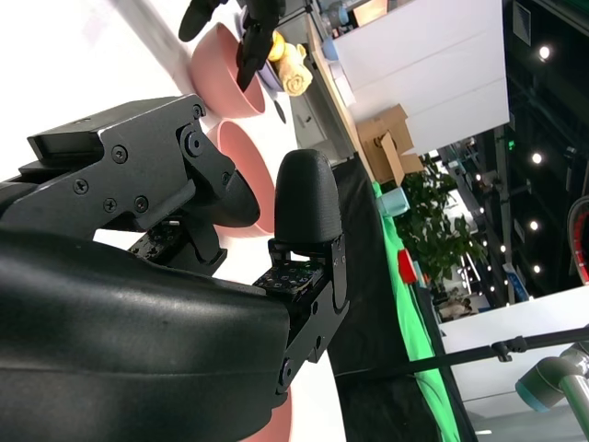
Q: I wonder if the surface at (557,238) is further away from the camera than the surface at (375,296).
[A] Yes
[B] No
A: A
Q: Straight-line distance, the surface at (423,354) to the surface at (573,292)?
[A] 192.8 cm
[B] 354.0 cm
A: A
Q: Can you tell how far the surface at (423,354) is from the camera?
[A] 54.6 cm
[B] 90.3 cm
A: B
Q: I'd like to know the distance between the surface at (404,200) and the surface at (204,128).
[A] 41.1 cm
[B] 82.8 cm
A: B
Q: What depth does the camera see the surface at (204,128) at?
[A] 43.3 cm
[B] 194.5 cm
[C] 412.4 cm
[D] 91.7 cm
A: A
